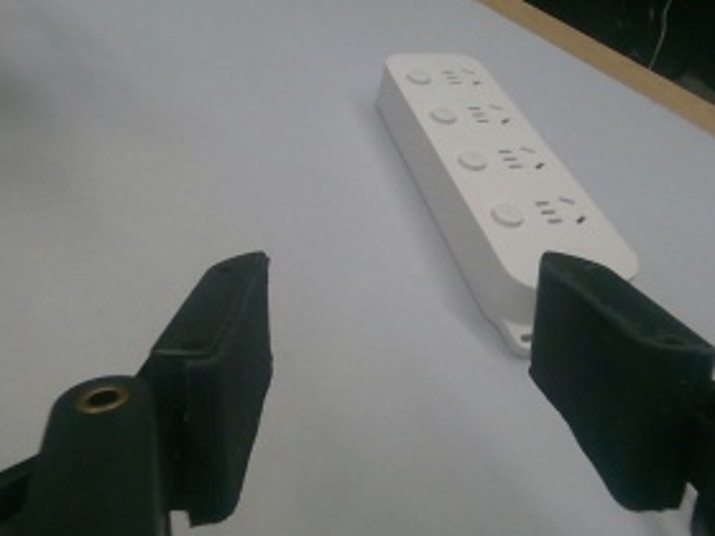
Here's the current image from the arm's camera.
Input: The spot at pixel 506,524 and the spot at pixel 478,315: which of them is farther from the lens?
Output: The spot at pixel 478,315
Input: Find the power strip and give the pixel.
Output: 504,182
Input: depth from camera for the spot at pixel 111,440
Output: Approx. 58 millimeters
